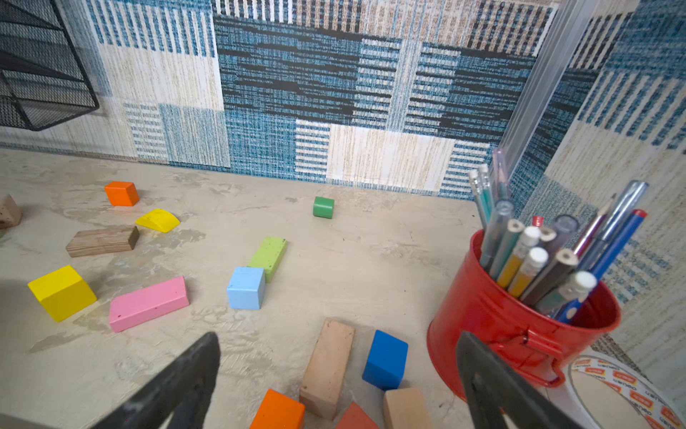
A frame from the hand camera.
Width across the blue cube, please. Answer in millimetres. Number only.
30

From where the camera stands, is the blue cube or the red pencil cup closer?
red pencil cup

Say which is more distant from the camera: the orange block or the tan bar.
tan bar

